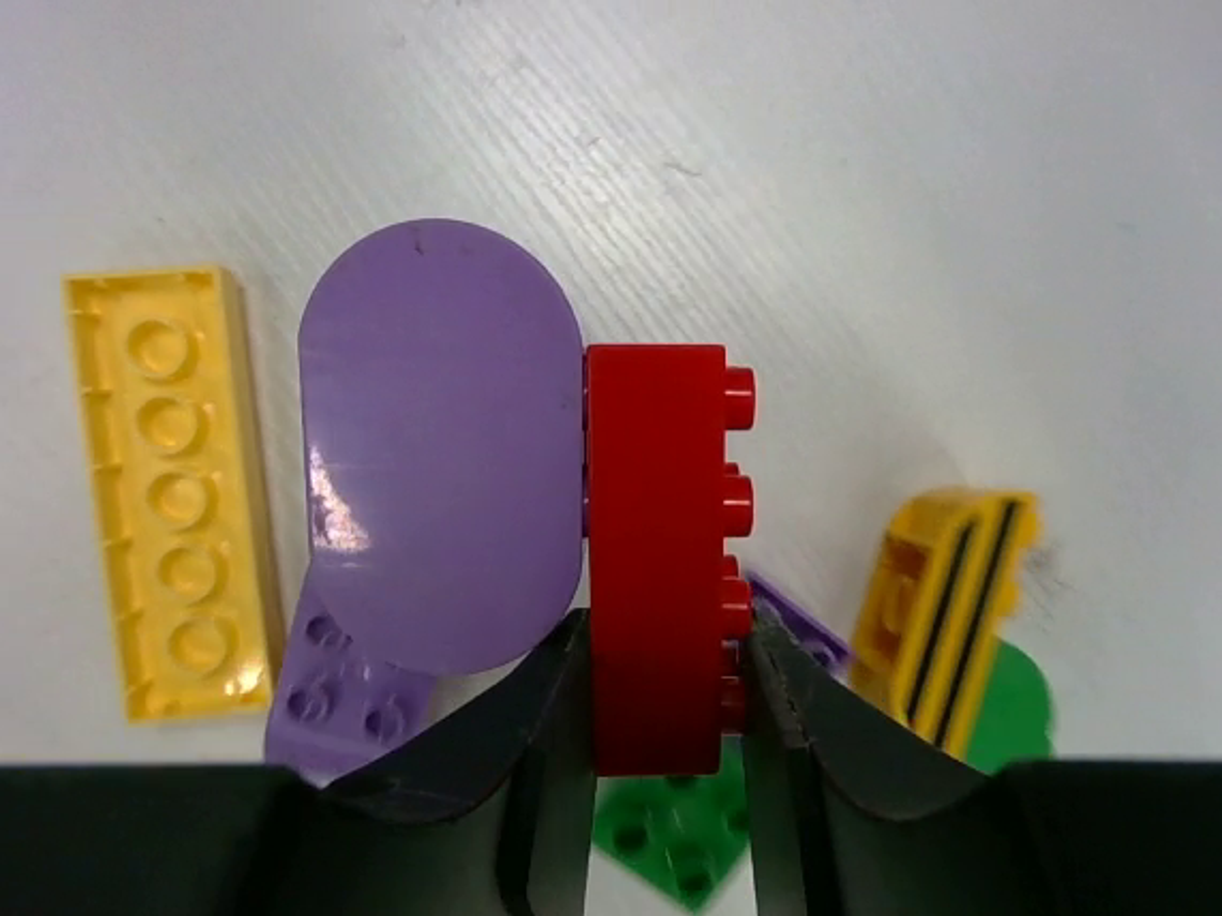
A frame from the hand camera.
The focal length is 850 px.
Question: If the printed purple brick @ <345, 707> and the purple rounded brick @ <441, 337> swapped places, would the printed purple brick @ <345, 707> end up closer to the camera than it is now?
Answer: Yes.

Question: Would shoving the printed purple brick @ <345, 707> leftward bring it closer to the middle of the picture?
Answer: No.

Question: Lowering the maximum range of a depth filter until one of the printed purple brick @ <345, 707> or the purple rounded brick @ <441, 337> is dropped, which goes first?
Answer: The printed purple brick.

